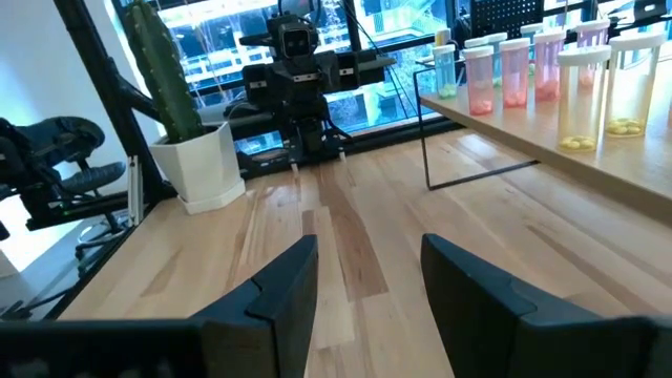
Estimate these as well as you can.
1. How far ahead along the tool axis is the white cap at x=586, y=56 from the TCP?
10.8 cm or so.
2. by how far is the white cap at x=586, y=56 above or below the gripper axis in the wrist cam image
Roughly 6.0 cm up.
3. Operator check: the white cap at x=586, y=56 left or right of TCP?
Right.
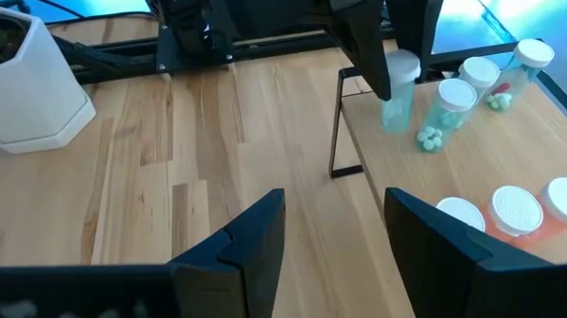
4. How far ahead along the tool axis is the white cap at x=534, y=52 from the TCP?
15.9 cm or so.
5. by how far is the white cap at x=534, y=52 above or below the gripper axis in the wrist cam image
Roughly 4.2 cm up.
6. Operator check: the white cap at x=534, y=52 left or right of TCP?
Right.
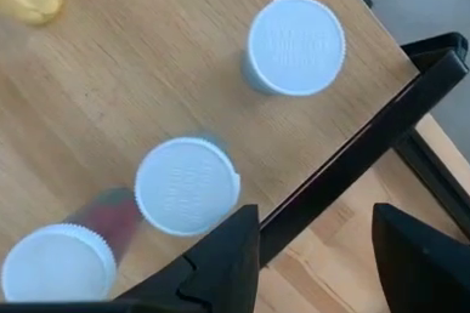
7. by how far is the white cap at x=186, y=186 above or below the gripper axis in the wrist cam image
Roughly 1.2 cm up.
8. Operator check: the white cap at x=186, y=186 left or right of TCP?
Left.
